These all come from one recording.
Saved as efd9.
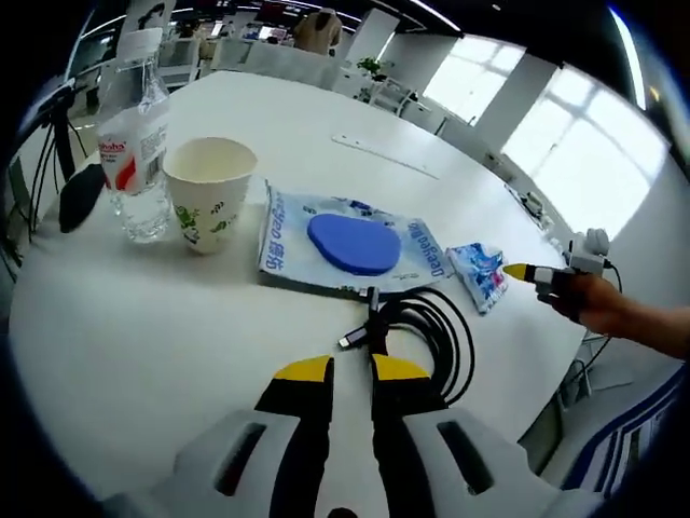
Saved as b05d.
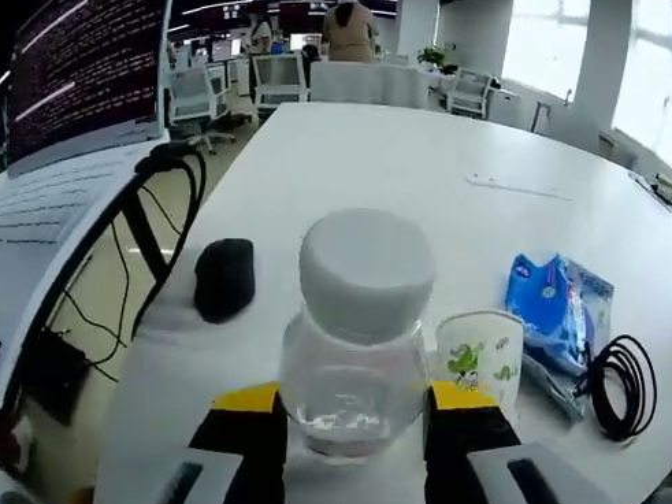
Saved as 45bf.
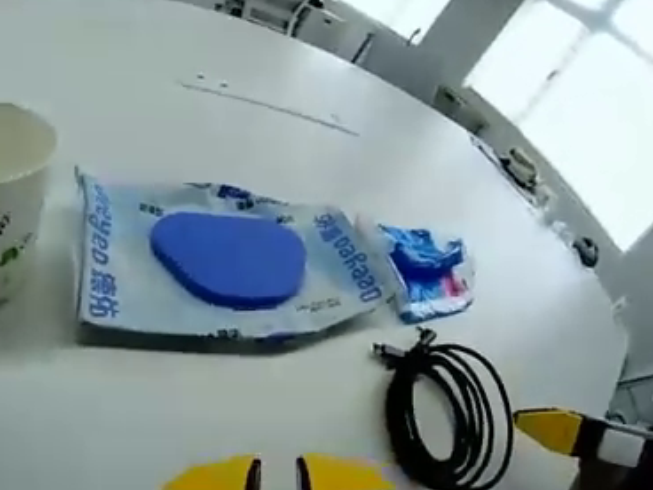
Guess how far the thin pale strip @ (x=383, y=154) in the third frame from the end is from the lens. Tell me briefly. Somewhere near 0.463 m.
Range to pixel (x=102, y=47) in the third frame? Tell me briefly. Approximately 0.376 m.
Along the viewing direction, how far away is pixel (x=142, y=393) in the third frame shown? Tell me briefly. Around 0.148 m.
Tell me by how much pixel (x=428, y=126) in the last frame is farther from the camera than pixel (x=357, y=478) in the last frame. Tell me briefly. Depth difference is 0.928 m.
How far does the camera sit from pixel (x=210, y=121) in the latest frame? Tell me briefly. The camera is 0.359 m from pixel (x=210, y=121) in the latest frame.
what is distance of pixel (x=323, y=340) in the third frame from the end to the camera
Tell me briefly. Roughly 0.167 m from the viewpoint.
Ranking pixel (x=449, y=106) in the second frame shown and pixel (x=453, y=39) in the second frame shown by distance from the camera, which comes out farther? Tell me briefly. Pixel (x=453, y=39) in the second frame shown is the more distant one.
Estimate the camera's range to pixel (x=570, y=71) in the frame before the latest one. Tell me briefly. Close to 2.044 m.
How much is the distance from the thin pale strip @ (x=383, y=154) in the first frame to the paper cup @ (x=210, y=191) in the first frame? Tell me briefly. They're about 0.421 m apart.
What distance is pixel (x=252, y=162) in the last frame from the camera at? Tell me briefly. About 0.343 m.
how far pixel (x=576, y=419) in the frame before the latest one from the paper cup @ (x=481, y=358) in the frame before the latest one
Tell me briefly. It comes to 0.145 m.
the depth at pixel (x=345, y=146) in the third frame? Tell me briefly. I'd estimate 0.504 m.
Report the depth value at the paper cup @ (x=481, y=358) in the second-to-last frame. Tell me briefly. The paper cup @ (x=481, y=358) in the second-to-last frame sits about 0.161 m away.
